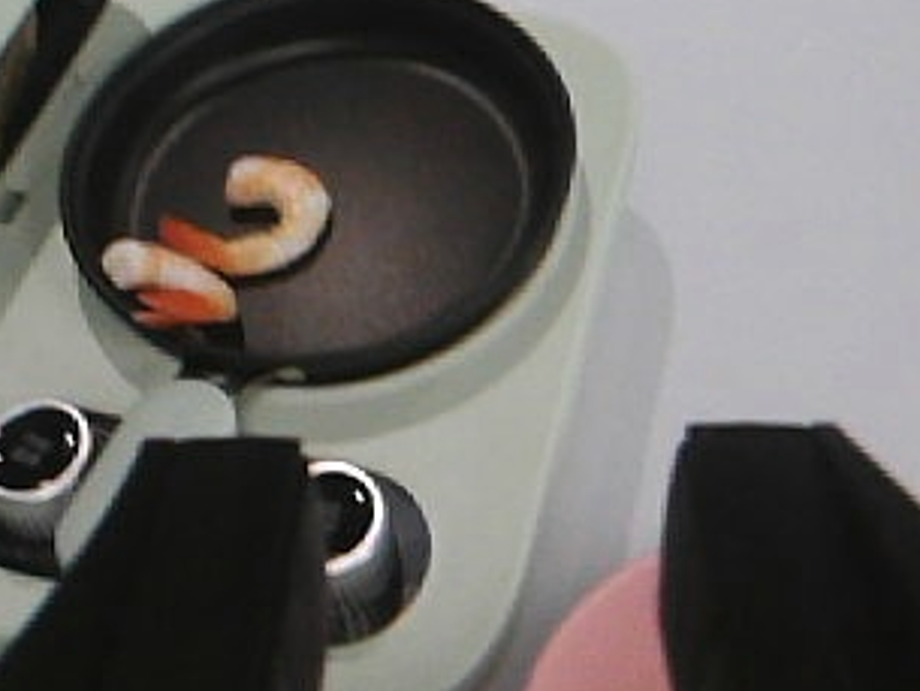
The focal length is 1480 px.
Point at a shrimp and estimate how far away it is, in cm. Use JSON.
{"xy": [179, 291], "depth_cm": 44.0}
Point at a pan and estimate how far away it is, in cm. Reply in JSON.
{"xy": [393, 82], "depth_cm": 52.1}
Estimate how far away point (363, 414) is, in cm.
42.6
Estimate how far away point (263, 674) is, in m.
0.083
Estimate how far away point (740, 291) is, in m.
0.520
